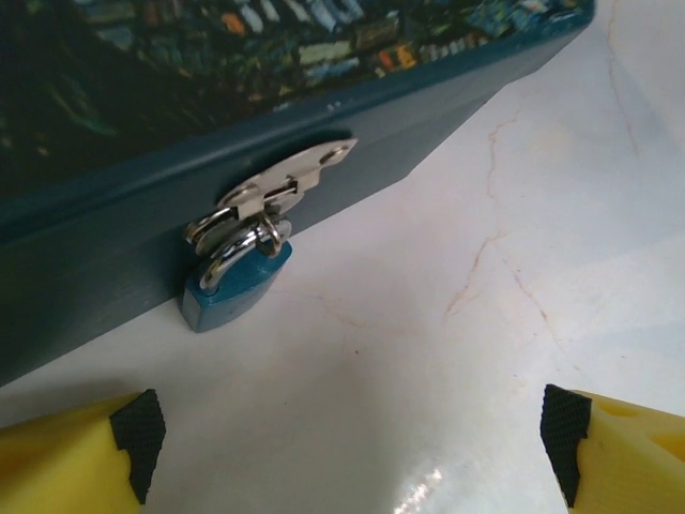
depth reading for the point at <427, 380> (millimeters) ... 129
depth reading for the point at <250, 496> (millimeters) ... 100
depth reading for the point at <562, 382> (millimeters) ... 151
